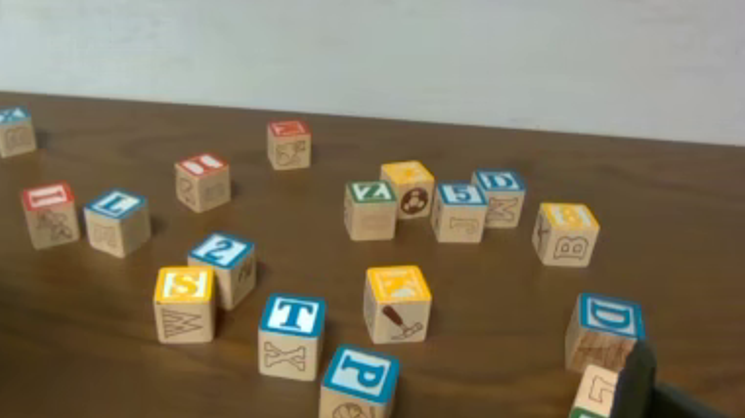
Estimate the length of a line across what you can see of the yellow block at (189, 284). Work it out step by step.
Actual size ≈ 3.0 cm
Edges: (157, 284), (214, 284)
Size in pixels = 214 - 157 = 57 px
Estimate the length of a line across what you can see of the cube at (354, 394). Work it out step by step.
Actual size ≈ 3.2 cm
Edges: (321, 387), (392, 404)
Size in pixels = √((392 - 321)² + (404 - 387)²) = 73 px
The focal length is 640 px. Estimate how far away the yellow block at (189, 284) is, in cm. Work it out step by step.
Depth = focal length · actual size / size in pixels = 640 · 3.0 / 57 = 33.7 cm
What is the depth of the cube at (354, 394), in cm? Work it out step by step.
Depth = focal length · actual size / size in pixels = 640 · 3.2 / 73 = 28.1 cm
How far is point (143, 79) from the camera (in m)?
0.629
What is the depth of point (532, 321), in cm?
37.2
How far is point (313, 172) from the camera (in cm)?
52.2
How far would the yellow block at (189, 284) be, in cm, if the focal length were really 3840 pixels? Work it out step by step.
Depth = focal length · actual size / size in pixels = 3840 · 3.0 / 57 = 202.1 cm
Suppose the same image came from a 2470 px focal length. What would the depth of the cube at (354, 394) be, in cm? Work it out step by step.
Depth = focal length · actual size / size in pixels = 2470 · 3.2 / 73 = 108.3 cm
